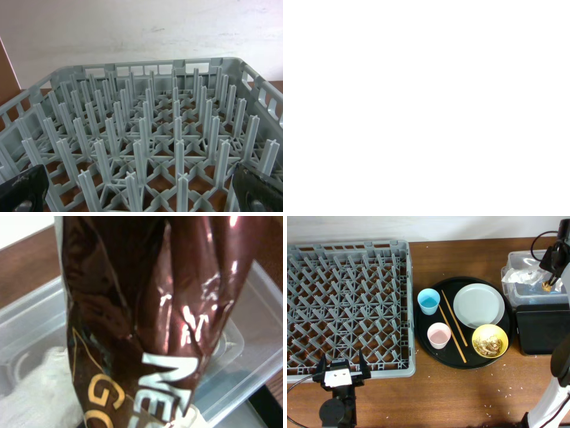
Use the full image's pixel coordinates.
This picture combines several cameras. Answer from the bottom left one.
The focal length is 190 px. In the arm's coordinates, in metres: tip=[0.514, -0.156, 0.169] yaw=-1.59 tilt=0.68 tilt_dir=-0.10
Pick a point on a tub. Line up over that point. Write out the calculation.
Tub: pixel (267, 334)
Spot straight below the gripper: (110, 378)
Error right in the picture ≈ 0.246 m
Error up in the picture ≈ 0.067 m
Picture right, in the arm's axes = (cos(yaw), sin(yaw)) = (cos(-1.59), sin(-1.59)) = (-0.019, -1.000)
Picture up, in the arm's axes = (-sin(yaw), cos(yaw)) = (1.000, -0.019)
Move = error right × picture right + error up × picture up = 0.246 × (-0.019, -1.000) + 0.067 × (1.000, -0.019) = (0.062, -0.247) m
New position = tip + move = (0.514, -0.156) + (0.062, -0.247) = (0.576, -0.403) m
Distance to move = √(0.062² + (-0.247)²) = 0.255 m
Lined up before moving (within 0.02 m)? 0.255 ≥ 0.02, so no
